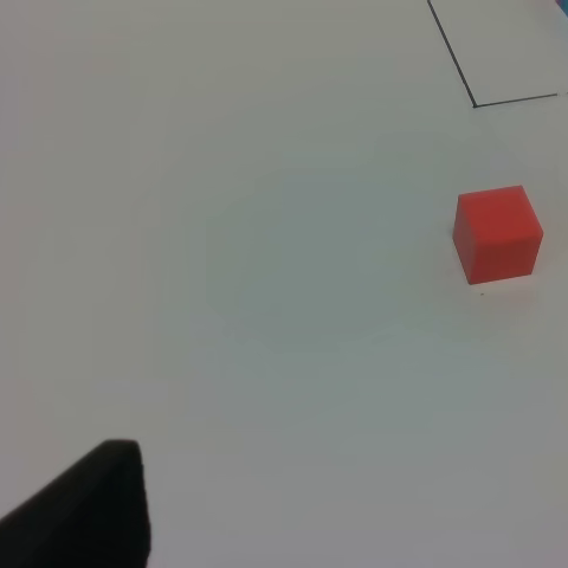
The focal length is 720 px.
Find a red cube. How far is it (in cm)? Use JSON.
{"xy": [498, 232], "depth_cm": 42.6}
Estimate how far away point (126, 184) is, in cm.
53.1
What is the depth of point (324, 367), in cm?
41.4
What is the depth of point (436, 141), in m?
0.55
